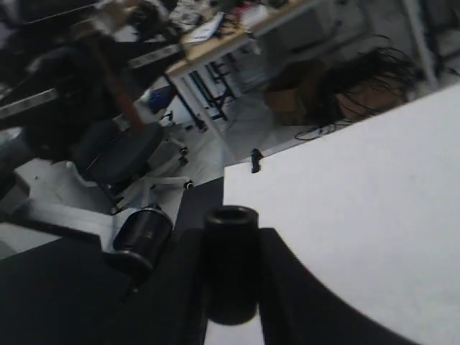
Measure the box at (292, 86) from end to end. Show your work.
Real size: about 41.5 cm
Edge pixels: (283, 124), (299, 62)
Size in the image = sqrt((299 - 283)^2 + (124 - 62)^2) = 64 px
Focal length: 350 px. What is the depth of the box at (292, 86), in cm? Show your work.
Depth = focal length * real size / size in the image = 350 * 41.5 / 64 = 227.0 cm
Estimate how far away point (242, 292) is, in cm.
10.6
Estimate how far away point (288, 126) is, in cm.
227.1
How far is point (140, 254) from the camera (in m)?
0.499
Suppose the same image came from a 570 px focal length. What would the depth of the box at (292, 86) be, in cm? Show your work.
Depth = focal length * real size / size in the image = 570 * 41.5 / 64 = 369.6 cm
